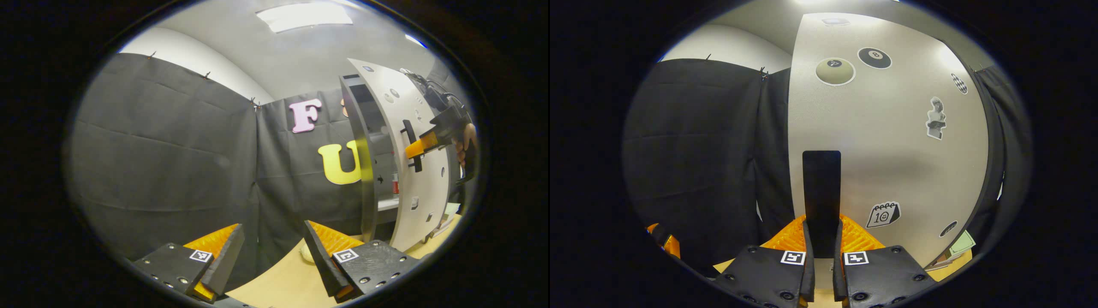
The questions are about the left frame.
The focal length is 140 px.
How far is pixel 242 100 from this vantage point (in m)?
1.228

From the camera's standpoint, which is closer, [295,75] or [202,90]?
[202,90]

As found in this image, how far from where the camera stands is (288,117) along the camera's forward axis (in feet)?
3.786

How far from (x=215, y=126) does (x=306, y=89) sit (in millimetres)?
2408

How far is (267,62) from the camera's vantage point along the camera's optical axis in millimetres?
1800

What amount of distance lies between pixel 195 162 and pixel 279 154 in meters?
0.618

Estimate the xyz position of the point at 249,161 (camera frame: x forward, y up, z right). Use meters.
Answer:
(1.093, -0.057, -0.196)

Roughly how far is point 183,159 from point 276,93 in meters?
2.719

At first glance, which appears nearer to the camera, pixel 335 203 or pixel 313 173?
pixel 335 203

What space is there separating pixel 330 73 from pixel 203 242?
2.808 meters

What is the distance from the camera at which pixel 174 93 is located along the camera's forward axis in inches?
23.27

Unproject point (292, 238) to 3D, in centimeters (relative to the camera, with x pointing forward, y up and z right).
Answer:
(87.6, -74.2, 15.2)

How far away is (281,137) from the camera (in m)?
1.111

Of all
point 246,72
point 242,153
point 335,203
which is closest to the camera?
point 335,203

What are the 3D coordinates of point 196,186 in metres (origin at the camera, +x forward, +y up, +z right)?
(0.656, -0.195, -0.423)

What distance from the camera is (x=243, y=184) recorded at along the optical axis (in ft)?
3.217

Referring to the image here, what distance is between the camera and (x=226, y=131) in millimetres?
960

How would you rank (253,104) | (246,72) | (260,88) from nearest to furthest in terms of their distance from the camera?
(253,104)
(246,72)
(260,88)

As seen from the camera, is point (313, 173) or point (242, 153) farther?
point (242, 153)

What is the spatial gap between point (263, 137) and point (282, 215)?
755 mm

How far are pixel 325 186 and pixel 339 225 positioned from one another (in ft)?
1.141

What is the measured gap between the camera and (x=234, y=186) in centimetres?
89.8

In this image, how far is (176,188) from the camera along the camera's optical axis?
0.547 meters
